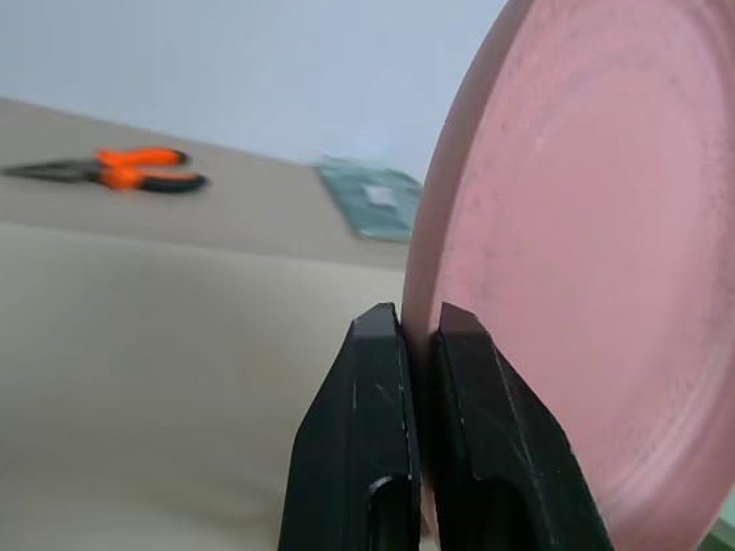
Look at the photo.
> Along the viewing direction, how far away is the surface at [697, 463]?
~196 mm
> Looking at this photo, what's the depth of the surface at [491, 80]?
~78 mm
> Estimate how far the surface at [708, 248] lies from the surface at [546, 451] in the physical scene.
~172 mm
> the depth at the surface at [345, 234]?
~558 mm
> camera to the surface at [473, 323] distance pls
~83 mm
